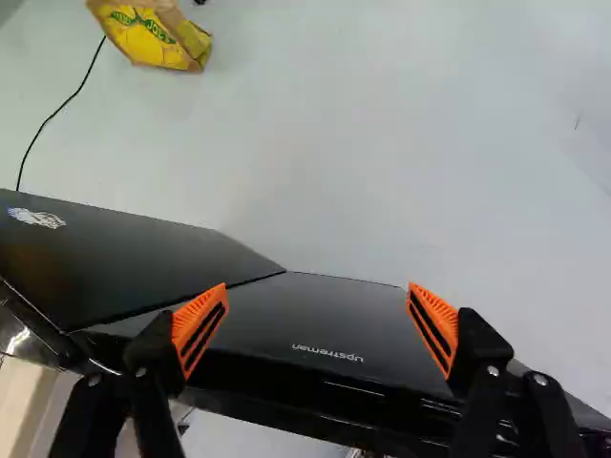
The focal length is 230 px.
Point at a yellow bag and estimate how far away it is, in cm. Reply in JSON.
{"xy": [151, 31], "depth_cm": 97.8}
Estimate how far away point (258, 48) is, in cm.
109.3
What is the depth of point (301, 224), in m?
1.001
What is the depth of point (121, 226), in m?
0.489
